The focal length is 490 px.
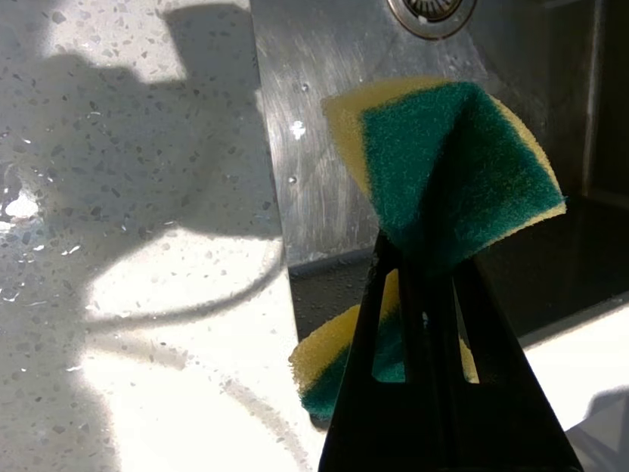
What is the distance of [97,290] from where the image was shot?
22.1 centimetres

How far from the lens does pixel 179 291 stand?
0.233 metres

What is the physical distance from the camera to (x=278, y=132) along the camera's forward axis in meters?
0.455

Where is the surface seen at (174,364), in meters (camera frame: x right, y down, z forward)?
(-0.066, 0.061, 0.241)

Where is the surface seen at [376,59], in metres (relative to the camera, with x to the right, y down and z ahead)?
(0.060, -0.171, 0.476)

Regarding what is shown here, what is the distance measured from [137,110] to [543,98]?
50.0 cm

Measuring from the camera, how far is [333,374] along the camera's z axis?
12.0 centimetres

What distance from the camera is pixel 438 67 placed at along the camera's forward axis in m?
0.504

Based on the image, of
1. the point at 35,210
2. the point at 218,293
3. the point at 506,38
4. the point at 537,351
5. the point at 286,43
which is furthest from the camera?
the point at 506,38

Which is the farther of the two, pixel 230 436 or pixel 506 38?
pixel 506 38

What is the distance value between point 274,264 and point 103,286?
0.075m

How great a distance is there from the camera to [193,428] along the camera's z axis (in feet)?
0.826

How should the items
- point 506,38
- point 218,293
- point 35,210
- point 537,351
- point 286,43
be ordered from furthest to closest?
point 506,38 → point 286,43 → point 537,351 → point 218,293 → point 35,210

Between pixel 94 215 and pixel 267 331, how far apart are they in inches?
3.76

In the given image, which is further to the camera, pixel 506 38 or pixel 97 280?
pixel 506 38

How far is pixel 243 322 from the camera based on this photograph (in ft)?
0.814

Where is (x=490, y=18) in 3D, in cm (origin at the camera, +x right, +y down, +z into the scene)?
(18.7, -23.2, 51.0)

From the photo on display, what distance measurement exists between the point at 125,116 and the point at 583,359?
1.192 ft

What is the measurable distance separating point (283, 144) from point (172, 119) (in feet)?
0.815

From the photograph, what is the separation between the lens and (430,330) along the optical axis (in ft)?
0.298

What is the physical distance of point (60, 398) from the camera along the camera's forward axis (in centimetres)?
22.6

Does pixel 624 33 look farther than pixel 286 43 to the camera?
Yes

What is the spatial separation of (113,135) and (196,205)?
43mm
